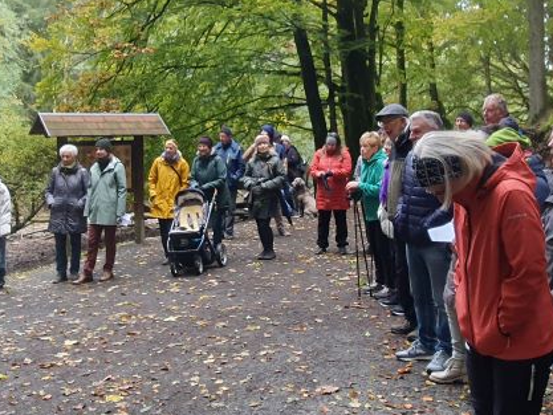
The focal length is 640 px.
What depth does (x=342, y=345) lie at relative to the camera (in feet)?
19.6

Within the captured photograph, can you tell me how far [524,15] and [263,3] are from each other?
28.8 ft

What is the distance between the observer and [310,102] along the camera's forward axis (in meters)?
15.7

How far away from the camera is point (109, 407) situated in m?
4.90

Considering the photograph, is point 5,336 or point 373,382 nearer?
point 373,382

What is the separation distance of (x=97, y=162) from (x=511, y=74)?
699 inches

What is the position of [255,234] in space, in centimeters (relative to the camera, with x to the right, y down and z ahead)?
(-45, 54, 1342)

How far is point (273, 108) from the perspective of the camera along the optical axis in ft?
55.2

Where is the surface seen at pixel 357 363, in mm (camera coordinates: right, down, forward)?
(678, 1304, 5492)

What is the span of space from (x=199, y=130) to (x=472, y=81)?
39.6ft

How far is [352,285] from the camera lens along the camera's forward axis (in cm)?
821

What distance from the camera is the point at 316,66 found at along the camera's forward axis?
17.4m

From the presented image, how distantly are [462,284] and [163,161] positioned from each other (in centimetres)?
769

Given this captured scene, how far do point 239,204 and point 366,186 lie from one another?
9.11 metres

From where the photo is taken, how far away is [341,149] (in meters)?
10.00

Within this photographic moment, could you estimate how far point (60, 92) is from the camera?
1500 cm

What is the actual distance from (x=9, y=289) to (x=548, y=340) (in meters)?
8.44

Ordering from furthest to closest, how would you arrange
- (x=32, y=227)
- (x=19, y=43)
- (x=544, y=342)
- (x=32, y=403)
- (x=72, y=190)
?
(x=19, y=43) → (x=32, y=227) → (x=72, y=190) → (x=32, y=403) → (x=544, y=342)

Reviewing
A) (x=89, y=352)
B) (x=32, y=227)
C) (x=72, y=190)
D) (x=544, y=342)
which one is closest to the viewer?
(x=544, y=342)

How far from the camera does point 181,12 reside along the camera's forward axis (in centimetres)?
1522

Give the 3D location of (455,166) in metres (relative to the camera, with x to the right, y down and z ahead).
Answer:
(0.72, -0.17, 2.56)

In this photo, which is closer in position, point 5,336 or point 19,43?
point 5,336

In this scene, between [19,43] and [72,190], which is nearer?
[72,190]
